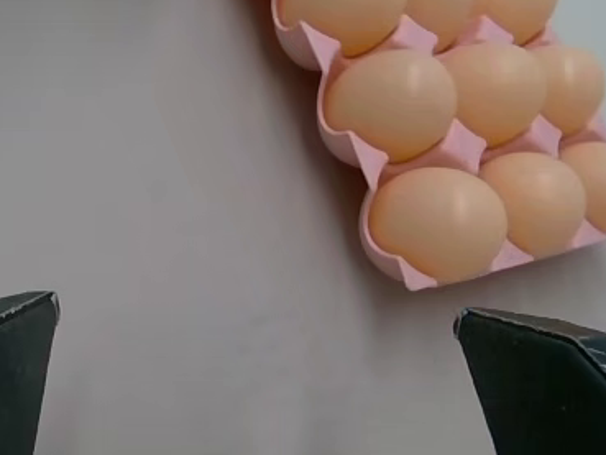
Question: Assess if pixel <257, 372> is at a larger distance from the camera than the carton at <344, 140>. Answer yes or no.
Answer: no

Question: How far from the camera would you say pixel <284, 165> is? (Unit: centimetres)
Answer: about 25.5 centimeters

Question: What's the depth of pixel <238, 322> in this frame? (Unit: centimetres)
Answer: about 20.7 centimeters

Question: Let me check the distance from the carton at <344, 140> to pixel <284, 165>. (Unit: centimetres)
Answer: about 3.0 centimeters

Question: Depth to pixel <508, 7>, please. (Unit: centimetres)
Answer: about 30.0 centimeters

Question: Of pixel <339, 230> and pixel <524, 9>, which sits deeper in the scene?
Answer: pixel <524, 9>

